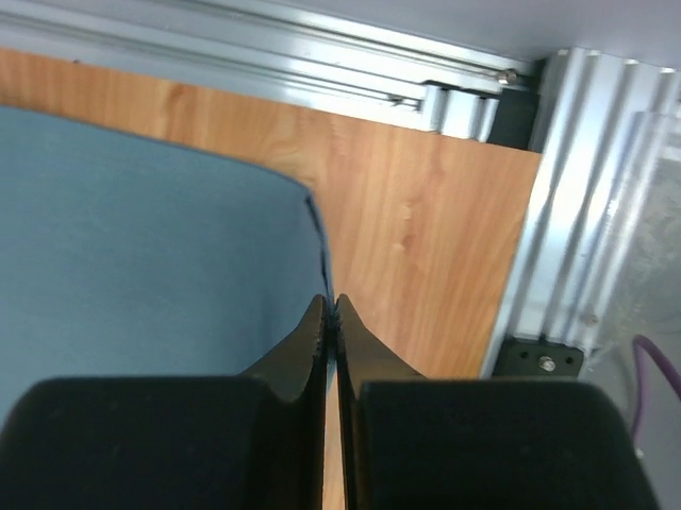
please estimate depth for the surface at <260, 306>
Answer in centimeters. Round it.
I'd say 29 centimeters.
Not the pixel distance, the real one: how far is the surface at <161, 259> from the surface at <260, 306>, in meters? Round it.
About 0.08 meters.
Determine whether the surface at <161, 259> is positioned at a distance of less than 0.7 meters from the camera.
Yes
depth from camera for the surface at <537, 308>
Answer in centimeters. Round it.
The depth is 33 centimeters.
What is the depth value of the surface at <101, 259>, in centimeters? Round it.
28 centimeters, roughly.
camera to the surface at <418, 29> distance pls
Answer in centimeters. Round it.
Roughly 28 centimeters from the viewpoint.
